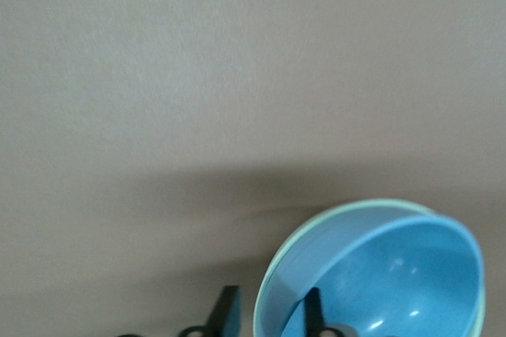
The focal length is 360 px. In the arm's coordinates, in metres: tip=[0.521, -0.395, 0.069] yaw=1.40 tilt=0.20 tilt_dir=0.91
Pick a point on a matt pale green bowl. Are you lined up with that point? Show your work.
Matt pale green bowl: pixel (363, 209)
Where the gripper would land: (270, 306)
Gap right in the picture ≈ 0.069 m
Gap up in the picture ≈ 0.025 m
Picture right, in the arm's axes = (cos(yaw), sin(yaw)) = (cos(1.40), sin(1.40)) = (0.170, 0.985)
Picture up, in the arm's axes = (-sin(yaw), cos(yaw)) = (-0.985, 0.170)
Move = gap right × picture right + gap up × picture up = 0.069 × (0.170, 0.985) + 0.025 × (-0.985, 0.170) = (-0.013, 0.072) m
Target = tip + move = (0.521, -0.395) + (-0.013, 0.072) = (0.508, -0.323) m
Length of the move = √((-0.013)² + 0.072²) = 0.073 m
Lined up (within 0.02 m)? 0.073 ≥ 0.02, so no
